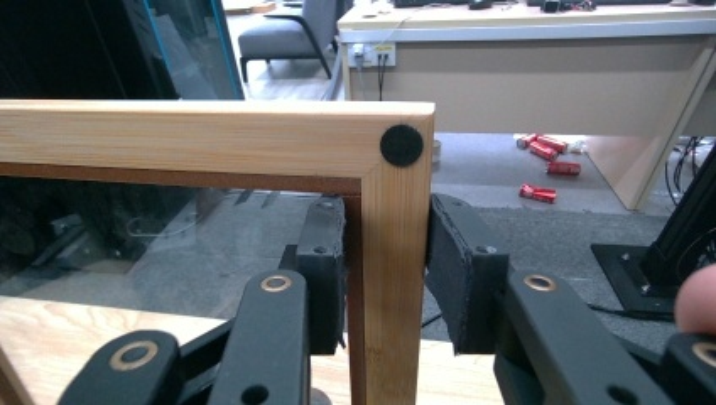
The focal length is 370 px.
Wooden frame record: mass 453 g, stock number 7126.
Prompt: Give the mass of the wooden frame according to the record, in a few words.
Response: 453 g

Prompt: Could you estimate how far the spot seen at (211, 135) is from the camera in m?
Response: roughly 0.10 metres

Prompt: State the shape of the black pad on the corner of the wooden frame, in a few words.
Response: Round

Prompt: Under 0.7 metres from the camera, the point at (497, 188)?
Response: no

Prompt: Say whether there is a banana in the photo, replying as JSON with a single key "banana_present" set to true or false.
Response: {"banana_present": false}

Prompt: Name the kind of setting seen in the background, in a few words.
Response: An office or workspace

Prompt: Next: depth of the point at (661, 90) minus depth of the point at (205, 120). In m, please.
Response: roughly 1.17 metres

